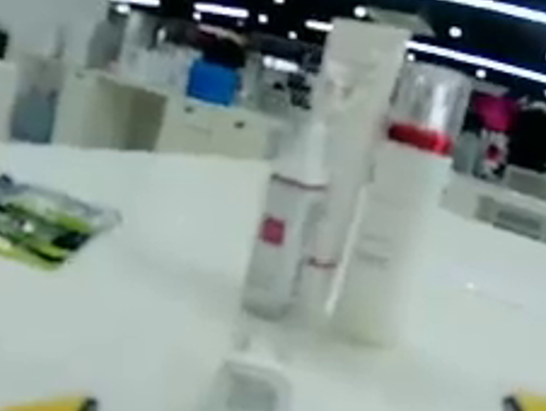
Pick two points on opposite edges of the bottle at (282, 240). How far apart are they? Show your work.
Real size ≈ 12.2 cm
Edge pixels: (263, 315), (316, 114)
Size in pixels = sqrt((316 - 263)^2 + (315 - 114)^2) = 208 px
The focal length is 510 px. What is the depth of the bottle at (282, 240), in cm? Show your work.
Distance from the camera = focal length * real size / size in pixels = 510 * 12.2 / 208 = 29.9 cm
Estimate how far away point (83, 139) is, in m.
3.438
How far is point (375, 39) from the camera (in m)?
0.302
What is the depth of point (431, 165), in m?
0.270
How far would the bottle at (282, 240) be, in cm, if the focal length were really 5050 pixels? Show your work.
Distance from the camera = focal length * real size / size in pixels = 5050 * 12.2 / 208 = 296.2 cm
